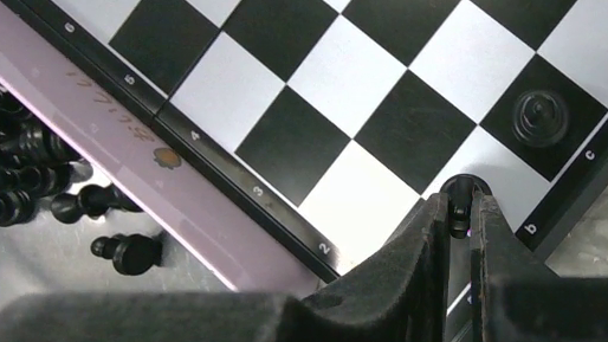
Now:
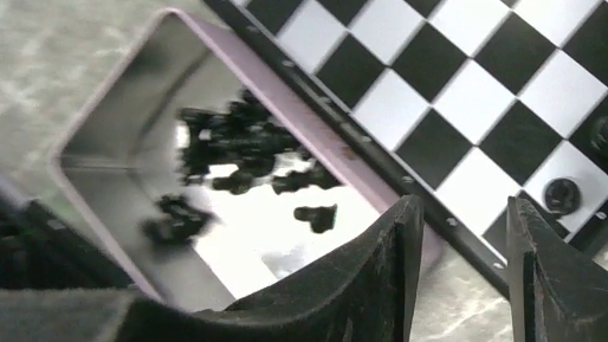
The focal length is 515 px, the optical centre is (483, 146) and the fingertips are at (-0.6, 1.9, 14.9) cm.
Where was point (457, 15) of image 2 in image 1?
out of view
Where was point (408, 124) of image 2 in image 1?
[255, 112]
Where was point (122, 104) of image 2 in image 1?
out of view
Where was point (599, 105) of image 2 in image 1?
[523, 76]
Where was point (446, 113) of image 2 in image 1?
[309, 93]
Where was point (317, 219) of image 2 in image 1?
[125, 254]
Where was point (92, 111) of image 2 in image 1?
out of view
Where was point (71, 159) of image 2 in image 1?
out of view
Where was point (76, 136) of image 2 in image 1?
out of view
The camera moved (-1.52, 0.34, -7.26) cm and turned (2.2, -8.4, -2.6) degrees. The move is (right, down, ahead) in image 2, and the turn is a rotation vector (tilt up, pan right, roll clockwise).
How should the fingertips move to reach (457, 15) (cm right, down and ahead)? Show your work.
Match in image 1: out of view, so can't triangulate
Depth by eye ≈ 26.5 cm
Right of the camera = (x − centre x) × depth ÷ focal length = (457 − 483) × 26.5 ÷ 515 = -1.3 cm
Down from the camera = (y − centre y) × depth ÷ focal length = (15 − 146) × 26.5 ÷ 515 = -6.7 cm
From the fingertips = (right, down, depth) − fingertips = (-1.3, -6.7, 26.5) − (-0.6, 1.9, 14.9) = (-0.7, -8.6, 11.6) cm
If I closed now, would that point be between the fingertips? no
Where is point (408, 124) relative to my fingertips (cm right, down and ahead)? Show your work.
Match in image 1: (255, 112)
Lens distortion: small
Without the rotation = (255, 112) rotated by (-2.2, 8.4, 2.6) degrees = (342, 125)
Shift in x = 342 − 408 = -66 px
Pixels from centre = 342 − 483 = -141 px
Depth = (focal length × move right − pixels from centre × move ahead) ÷ shift = (515 × (-1.52) − (-141) × (-7.26)) ÷ (-66) = (-782.8 − 1023.66) ÷ (-66) = -1806.46 ÷ (-66) = 27.4 cm
Right of the camera = (x − centre x) × depth ÷ focal length = (408 − 483) × 27.4 ÷ 515 = -4.0 cm
Down from the camera = (y − centre y) × depth ÷ focal length = (124 − 146) × 27.4 ÷ 515 = -1.2 cm
From the fingertips = (right, down, depth) − fingertips = (-4.0, -1.2, 27.4) − (-0.6, 1.9, 14.9) = (-3.4, -3.1, 12.5) cm
If I closed now, would that point be between the fingertips? no
